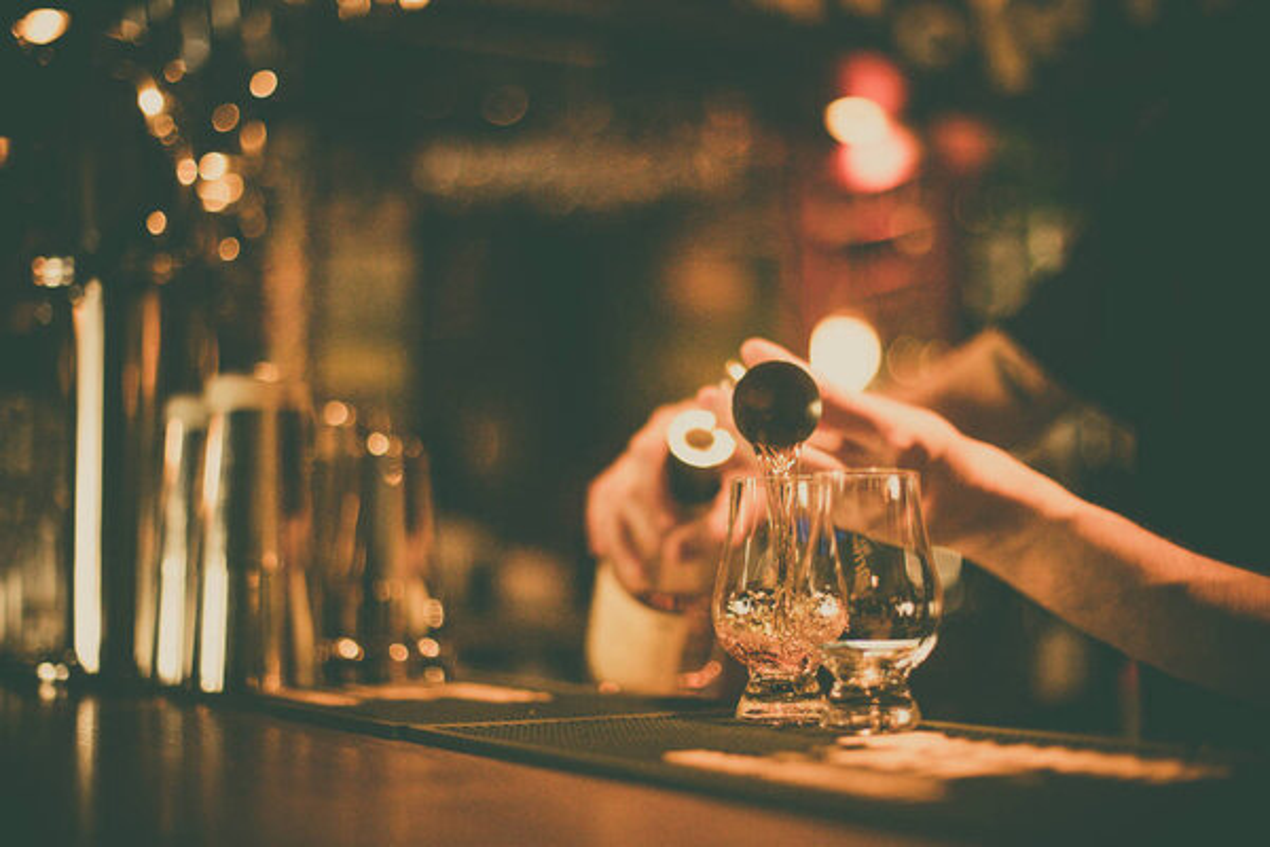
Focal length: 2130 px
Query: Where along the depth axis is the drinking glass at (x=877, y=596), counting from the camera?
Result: 36.2 inches
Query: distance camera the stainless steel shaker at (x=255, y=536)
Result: 46.5 inches
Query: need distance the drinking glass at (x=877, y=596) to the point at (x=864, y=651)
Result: 1.0 inches
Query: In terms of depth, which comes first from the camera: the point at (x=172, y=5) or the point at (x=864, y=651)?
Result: the point at (x=864, y=651)
